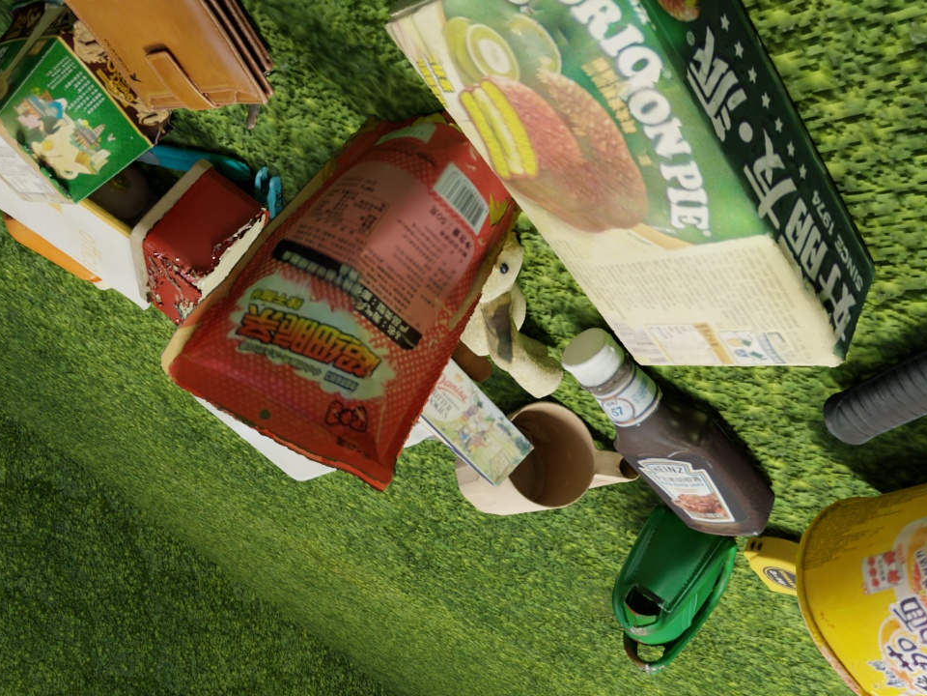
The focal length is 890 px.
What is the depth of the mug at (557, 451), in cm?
74.3
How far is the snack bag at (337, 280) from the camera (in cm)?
47.5
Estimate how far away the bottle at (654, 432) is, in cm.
62.0
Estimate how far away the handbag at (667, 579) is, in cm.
75.3
